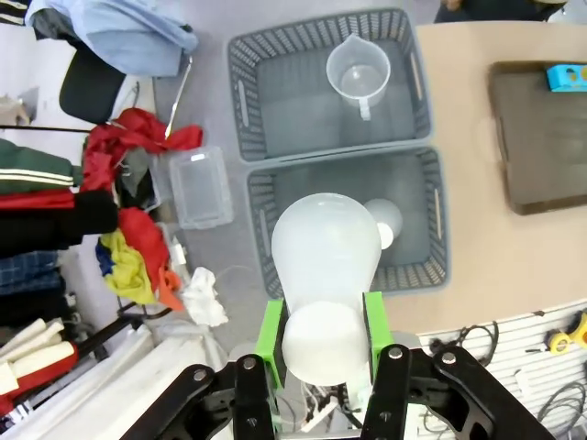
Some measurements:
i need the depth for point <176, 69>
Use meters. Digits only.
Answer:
1.45
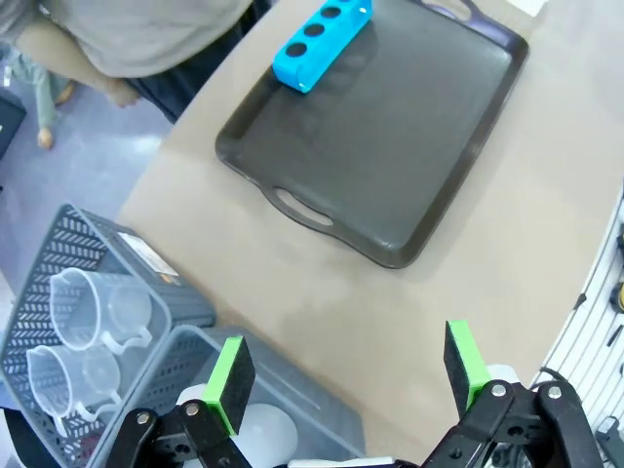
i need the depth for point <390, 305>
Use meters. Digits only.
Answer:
0.40
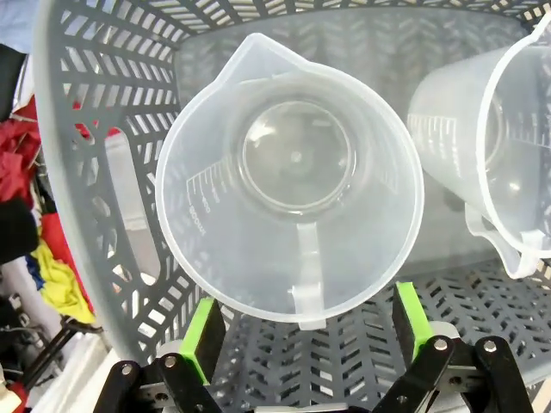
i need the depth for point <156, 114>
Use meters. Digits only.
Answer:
0.18
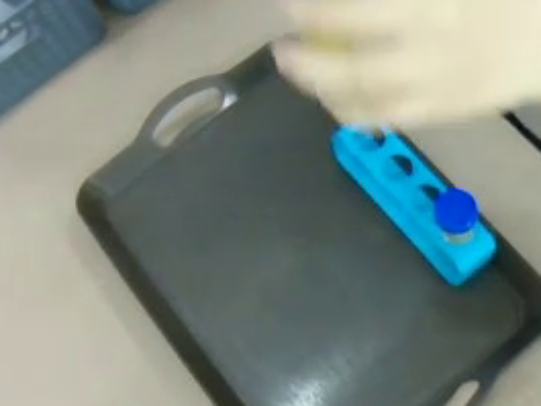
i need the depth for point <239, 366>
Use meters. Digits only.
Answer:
0.65
